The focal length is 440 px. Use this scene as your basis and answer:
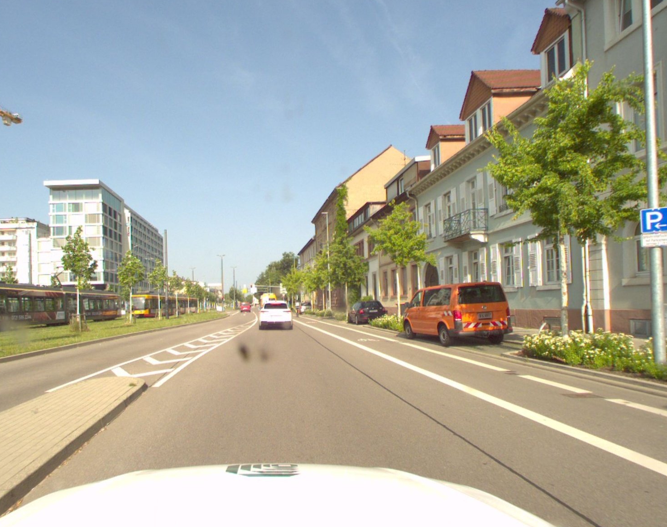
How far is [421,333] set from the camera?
653 inches

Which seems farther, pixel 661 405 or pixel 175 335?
pixel 175 335

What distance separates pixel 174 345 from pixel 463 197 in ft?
54.1

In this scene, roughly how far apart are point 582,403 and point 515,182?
204 inches

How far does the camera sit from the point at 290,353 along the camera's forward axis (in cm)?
1333

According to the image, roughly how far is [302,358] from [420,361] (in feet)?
10.3

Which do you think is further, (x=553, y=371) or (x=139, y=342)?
(x=139, y=342)

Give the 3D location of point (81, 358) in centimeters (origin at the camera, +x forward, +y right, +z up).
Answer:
(1143, -728, -269)

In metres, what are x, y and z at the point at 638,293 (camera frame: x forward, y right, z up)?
(14.52, 8.58, -0.94)

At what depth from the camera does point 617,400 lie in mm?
7471

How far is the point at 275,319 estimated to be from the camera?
22.3m

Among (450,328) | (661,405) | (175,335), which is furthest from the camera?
(175,335)

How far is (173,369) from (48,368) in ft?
10.3

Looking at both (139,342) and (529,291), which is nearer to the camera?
(139,342)

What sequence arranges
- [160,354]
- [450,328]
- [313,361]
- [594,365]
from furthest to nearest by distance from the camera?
[450,328] → [160,354] → [313,361] → [594,365]

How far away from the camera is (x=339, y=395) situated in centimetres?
725

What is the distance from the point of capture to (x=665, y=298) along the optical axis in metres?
13.7

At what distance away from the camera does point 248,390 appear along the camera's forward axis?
7.45m

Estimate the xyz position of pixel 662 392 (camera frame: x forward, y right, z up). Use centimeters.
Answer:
(777, 501, -203)

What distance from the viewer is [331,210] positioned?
199ft

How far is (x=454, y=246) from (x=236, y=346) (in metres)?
13.6

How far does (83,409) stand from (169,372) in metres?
4.02

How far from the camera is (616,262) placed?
50.3 feet
